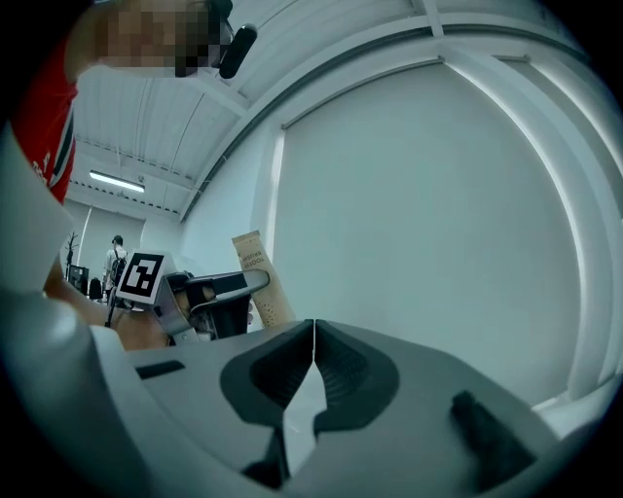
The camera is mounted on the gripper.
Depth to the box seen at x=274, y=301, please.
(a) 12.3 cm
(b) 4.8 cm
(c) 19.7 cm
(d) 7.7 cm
c
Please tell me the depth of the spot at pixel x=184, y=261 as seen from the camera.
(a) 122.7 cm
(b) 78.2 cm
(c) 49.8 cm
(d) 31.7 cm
a
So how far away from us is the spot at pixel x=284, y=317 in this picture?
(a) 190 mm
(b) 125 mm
a
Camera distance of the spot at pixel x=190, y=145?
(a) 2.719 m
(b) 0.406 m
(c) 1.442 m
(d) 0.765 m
c
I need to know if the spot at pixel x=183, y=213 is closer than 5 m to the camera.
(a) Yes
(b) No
a
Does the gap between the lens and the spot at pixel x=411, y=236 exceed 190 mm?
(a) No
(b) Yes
b
